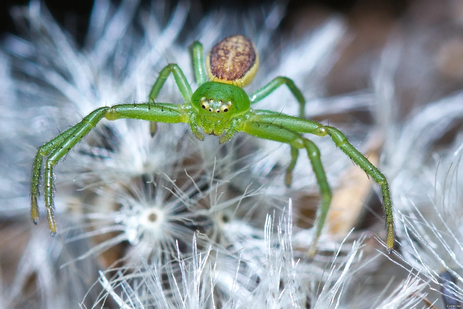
Tell me how far into the scene the green spider seen at x=216, y=121 sits, measured from the camera. -> The depth is 2.7 centimeters.
Depth of the point at x=425, y=178 from the viewer? -> Around 2.9 centimeters.
Estimate the camera's range to the point at x=227, y=125. -> The point at x=227, y=125 sits about 2.7 centimeters away.
I'd like the distance from the camera to the point at x=369, y=17. -> It's roughly 3.9 centimeters from the lens.
Tell me the distance from the viewpoint to the point at x=6, y=248. -> I'd say 3.1 centimeters.
how far the green spider seen at x=216, y=121 from the point at x=425, y=178 -> Around 0.9 centimeters.
